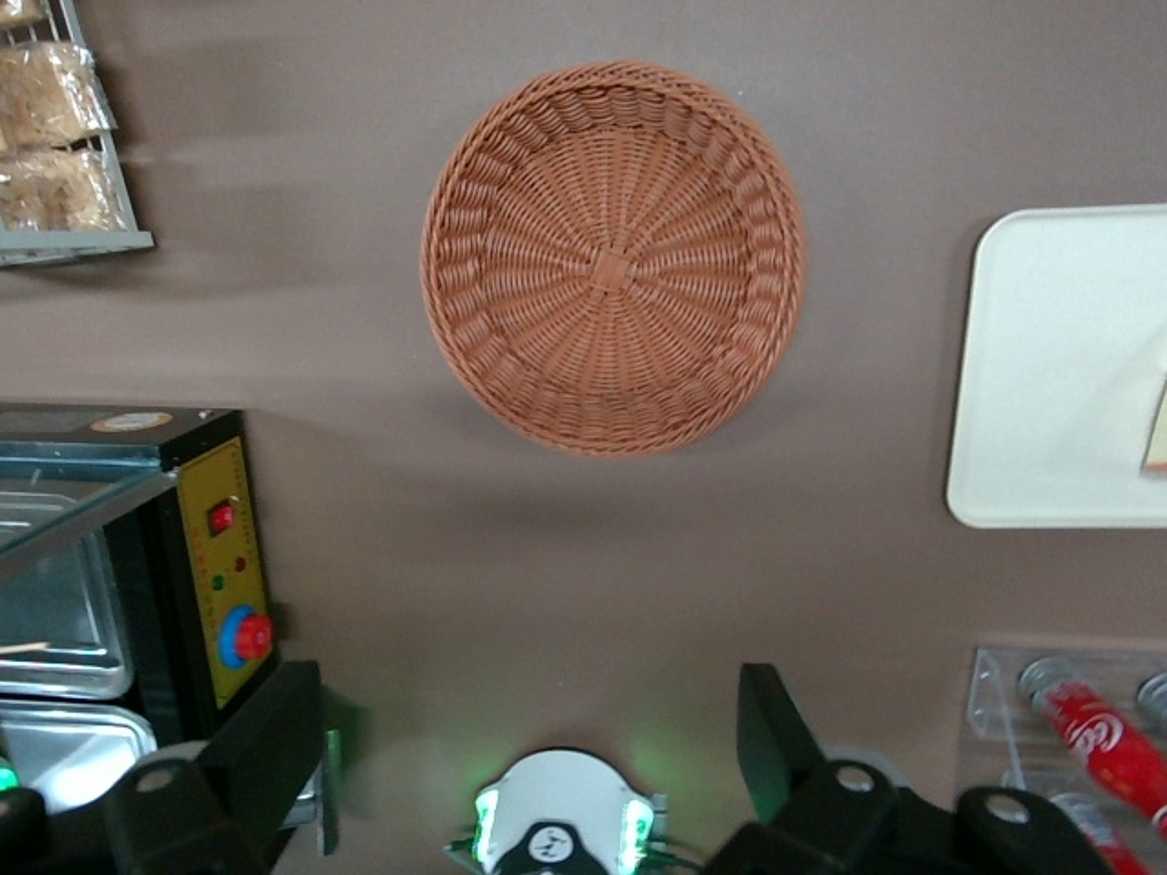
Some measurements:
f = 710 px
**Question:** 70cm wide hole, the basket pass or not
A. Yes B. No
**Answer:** A.

